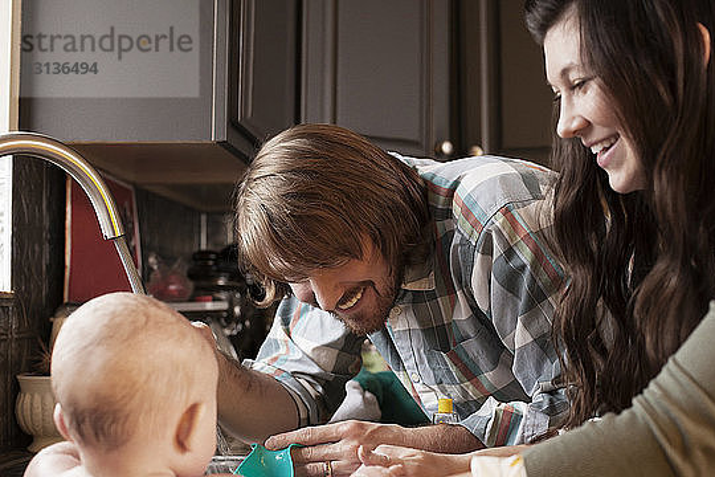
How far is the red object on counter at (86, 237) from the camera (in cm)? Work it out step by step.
Edges: (107, 178), (104, 293)
Physical size: about 23.1 cm
Size in pixels = sqrt((107 - 104)^2 + (293 - 178)^2) = 115 px
Focal length: about 820 px
Depth = focal length * physical size / size in pixels = 820 * 23.1 / 115 = 164.7 cm
